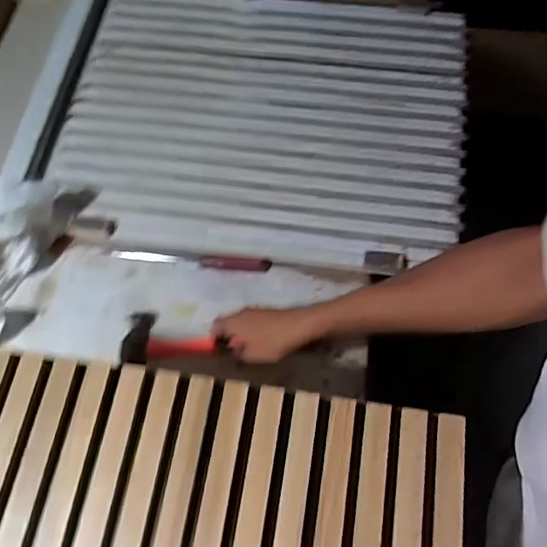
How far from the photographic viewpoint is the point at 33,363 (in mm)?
513

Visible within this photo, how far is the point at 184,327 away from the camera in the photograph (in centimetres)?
75.7

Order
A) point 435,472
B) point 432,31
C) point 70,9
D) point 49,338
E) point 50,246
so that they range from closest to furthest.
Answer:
point 435,472 < point 49,338 < point 50,246 < point 432,31 < point 70,9

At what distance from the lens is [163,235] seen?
2.572ft

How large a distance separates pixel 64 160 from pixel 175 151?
0.166m

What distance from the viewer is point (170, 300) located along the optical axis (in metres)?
0.761

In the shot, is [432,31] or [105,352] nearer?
[105,352]

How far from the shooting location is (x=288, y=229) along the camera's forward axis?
771 millimetres

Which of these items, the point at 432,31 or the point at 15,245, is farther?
the point at 432,31

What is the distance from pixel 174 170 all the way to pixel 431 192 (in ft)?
1.211

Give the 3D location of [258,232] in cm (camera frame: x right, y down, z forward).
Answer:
(-2.0, -5.5, 76.9)

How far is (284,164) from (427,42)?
327mm

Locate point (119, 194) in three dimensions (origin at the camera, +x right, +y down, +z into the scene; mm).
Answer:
(-221, -112, 816)

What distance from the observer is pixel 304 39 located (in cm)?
95.1

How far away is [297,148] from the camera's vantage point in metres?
0.832

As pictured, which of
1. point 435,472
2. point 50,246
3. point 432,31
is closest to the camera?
point 435,472

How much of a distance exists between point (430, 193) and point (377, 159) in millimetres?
91

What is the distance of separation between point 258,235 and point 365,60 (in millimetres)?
362

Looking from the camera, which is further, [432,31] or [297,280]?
[432,31]

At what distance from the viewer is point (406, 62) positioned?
2.971ft

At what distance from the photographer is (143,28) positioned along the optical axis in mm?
976

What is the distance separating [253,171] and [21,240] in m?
0.326

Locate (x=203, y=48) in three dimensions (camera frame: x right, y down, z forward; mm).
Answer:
(-116, -374, 952)
